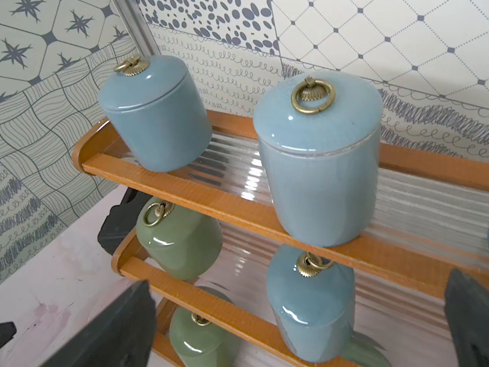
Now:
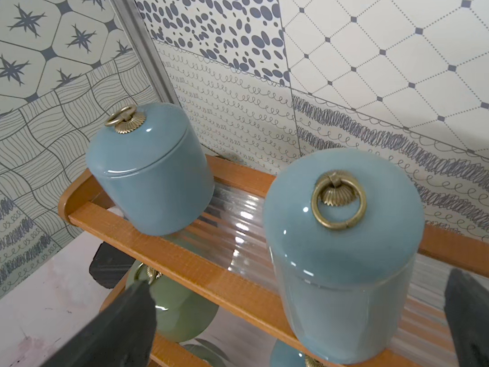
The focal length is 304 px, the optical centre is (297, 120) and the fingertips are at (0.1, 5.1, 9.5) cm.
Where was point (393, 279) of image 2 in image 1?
[358, 148]
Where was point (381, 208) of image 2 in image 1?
[347, 98]
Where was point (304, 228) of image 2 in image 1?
[286, 118]
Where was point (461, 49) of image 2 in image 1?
out of view
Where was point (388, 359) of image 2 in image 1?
[363, 241]
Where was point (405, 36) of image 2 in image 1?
out of view
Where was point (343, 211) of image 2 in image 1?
[317, 102]
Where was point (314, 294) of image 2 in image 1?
[294, 167]
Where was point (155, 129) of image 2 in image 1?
[157, 73]
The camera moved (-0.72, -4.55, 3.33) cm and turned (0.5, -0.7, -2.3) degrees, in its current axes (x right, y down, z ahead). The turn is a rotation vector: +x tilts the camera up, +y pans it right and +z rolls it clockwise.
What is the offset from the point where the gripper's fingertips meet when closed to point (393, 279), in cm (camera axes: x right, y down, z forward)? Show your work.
In image 1: (358, 148)
Lens distortion: small
Without the rotation = (358, 148) rotated by (-0.5, 0.7, 2.3) degrees = (361, 153)
Disparity in y = 153 - 279 = -126 px
Pixels from centre = 153 - 120 = 33 px
Depth = (focal length × move down - pixels from centre × move ahead) / disparity = (304 × (-4.55) - 33 × 3.33) / (-126) = (-1383.2 - 109.89) / (-126) = -1493.09 / (-126) = 11.8 cm
Right of the camera ≈ 3.7 cm
Down from the camera ≈ 5.7 cm
From the fingertips = (right, down, depth) - fingertips = (3.7, 5.7, 11.8) - (0.1, 5.1, 9.5) = (3.6, 0.6, 2.3) cm
Would closing now pinch that exact spot? no
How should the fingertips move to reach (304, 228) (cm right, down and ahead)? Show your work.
In image 1: (286, 118)
Lens distortion: small
Without the rotation = (286, 118) rotated by (-0.5, 0.7, 2.3) degrees = (290, 120)
Disparity in y = 120 - 228 = -108 px
Pixels from centre = 120 - 120 = 0 px
Depth = (focal length × move down - pixels from centre × move ahead) / disparity = (304 × (-4.55) - 0 × 3.33) / (-108) = (-1383.2 - 0) / (-108) = -1383.2 / (-108) = 12.8 cm
Right of the camera ≈ 0.3 cm
Down from the camera ≈ 4.2 cm
From the fingertips = (right, down, depth) - fingertips = (0.3, 4.2, 12.8) - (0.1, 5.1, 9.5) = (0.2, -0.9, 3.3) cm
Would closing now pinch that exact spot? no
